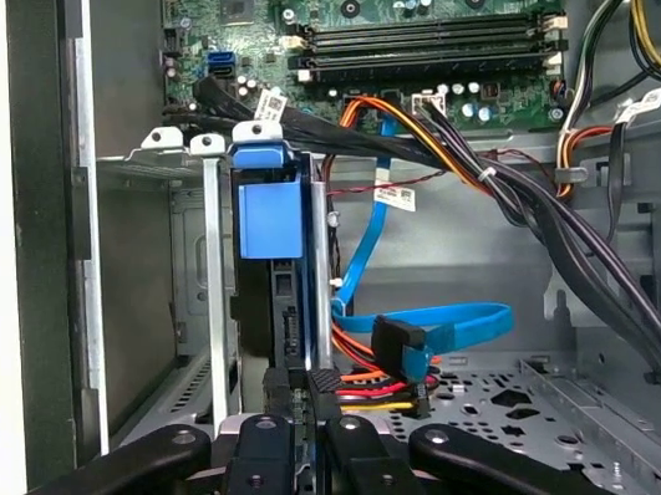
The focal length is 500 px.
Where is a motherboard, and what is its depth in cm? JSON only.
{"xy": [321, 3], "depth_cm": 31.0}
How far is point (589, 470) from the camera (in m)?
0.195
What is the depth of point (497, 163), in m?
0.253
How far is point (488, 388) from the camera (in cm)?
28.0
